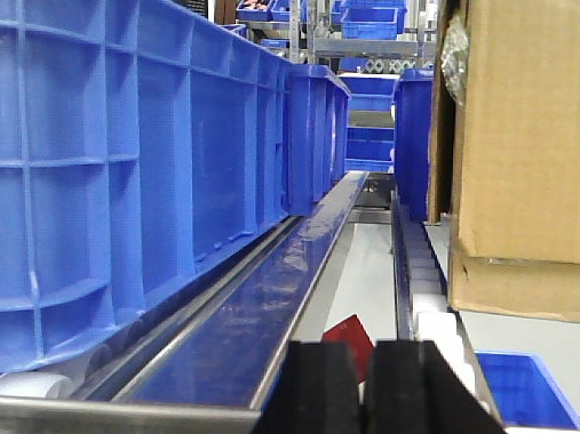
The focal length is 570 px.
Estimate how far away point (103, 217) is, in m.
0.248
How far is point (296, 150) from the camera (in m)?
0.597
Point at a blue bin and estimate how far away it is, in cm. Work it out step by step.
Location: (412, 95)
Opposite edges: (408, 204), (414, 69)
Apparent size = sqrt((414 - 408)**2 + (204 - 69)**2) = 135 px
True size ~ 15.2 cm
Distance = focal length * true size / apparent size = 570 * 15.2 / 135 = 64.2 cm
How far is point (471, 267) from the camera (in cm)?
32.0
